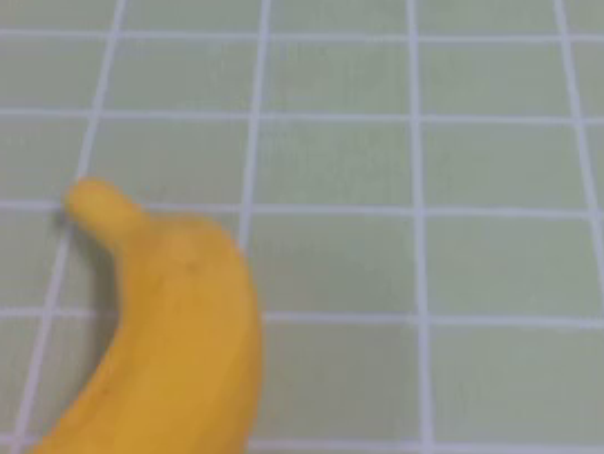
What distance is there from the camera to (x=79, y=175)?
369 millimetres

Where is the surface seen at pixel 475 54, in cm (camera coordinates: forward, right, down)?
(41.0, 5.3, -5.3)

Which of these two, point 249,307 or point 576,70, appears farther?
point 576,70

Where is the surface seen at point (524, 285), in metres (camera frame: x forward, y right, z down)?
(0.341, 0.056, 0.015)

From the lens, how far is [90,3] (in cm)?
42.8

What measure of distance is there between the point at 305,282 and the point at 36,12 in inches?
5.66

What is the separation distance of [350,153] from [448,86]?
0.043m

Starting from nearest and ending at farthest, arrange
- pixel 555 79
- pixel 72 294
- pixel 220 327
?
pixel 220 327 < pixel 72 294 < pixel 555 79

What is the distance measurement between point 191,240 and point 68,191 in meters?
0.056

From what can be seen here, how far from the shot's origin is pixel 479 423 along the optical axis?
1.015 feet

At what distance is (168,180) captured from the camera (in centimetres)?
36.8

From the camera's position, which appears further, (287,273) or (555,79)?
(555,79)

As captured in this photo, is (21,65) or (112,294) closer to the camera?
(112,294)

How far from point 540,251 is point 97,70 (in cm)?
14.5

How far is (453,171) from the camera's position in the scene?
371 millimetres

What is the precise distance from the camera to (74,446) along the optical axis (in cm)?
26.4

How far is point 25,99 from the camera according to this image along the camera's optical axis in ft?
1.288

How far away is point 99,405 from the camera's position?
273 mm

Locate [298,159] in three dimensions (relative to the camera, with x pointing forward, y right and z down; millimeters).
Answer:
(374, -1, -19)

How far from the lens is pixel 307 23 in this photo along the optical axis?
1.381ft

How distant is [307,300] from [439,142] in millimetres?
72

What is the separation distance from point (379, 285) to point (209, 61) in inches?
4.09

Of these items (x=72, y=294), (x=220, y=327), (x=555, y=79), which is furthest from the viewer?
(x=555, y=79)
